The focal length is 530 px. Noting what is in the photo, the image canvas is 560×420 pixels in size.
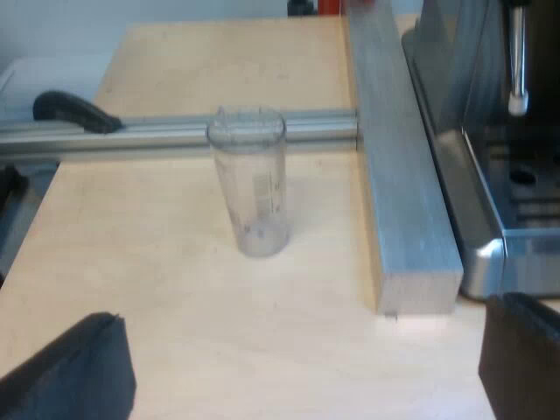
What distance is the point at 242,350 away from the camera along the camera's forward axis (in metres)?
0.35

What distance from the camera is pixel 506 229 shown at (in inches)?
13.06

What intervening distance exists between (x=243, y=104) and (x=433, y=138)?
0.23 meters

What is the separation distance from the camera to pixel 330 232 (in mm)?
420

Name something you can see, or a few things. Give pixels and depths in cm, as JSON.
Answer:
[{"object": "wooden table", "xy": [175, 289], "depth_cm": 39.0}, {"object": "steam wand", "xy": [518, 61], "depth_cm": 36.2}, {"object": "machine", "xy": [478, 236], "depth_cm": 33.5}, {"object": "grey metal bar", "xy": [402, 175], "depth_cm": 38.2}]

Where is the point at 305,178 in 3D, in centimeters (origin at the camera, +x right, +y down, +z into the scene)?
(1.6, -3.9, 46.8)

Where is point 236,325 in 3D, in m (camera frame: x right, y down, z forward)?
(-0.035, 0.071, 0.365)

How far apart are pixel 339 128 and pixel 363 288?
17.3 cm

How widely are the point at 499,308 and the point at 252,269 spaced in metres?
0.30

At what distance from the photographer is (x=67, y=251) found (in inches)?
16.65

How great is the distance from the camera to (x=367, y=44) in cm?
53.6

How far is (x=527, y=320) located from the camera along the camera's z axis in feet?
0.33

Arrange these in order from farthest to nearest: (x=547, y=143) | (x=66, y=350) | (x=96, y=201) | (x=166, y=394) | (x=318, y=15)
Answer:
(x=318, y=15)
(x=96, y=201)
(x=547, y=143)
(x=166, y=394)
(x=66, y=350)

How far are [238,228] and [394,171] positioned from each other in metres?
0.12

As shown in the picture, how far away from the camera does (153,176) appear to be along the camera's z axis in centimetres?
48.3

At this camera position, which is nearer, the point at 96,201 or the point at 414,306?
the point at 414,306

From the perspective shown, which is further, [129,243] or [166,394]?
[129,243]

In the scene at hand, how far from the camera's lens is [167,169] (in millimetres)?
489
